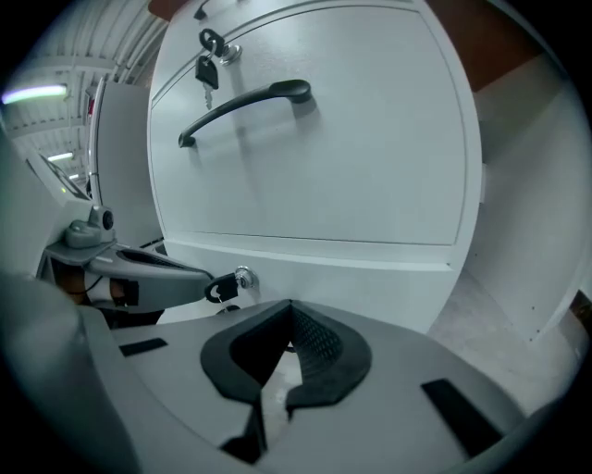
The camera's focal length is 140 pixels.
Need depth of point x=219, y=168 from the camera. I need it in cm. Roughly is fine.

Point x=219, y=168 sits about 9 centimeters away.

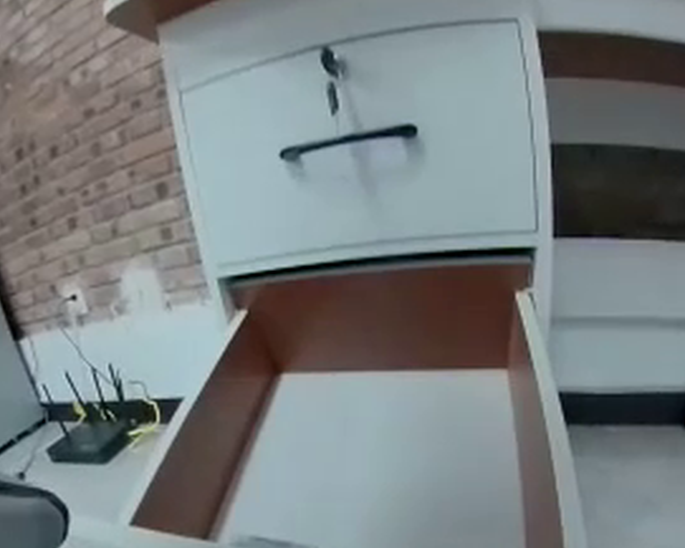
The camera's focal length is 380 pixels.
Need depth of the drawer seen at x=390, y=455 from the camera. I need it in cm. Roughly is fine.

The drawer seen at x=390, y=455 sits about 31 centimeters away.

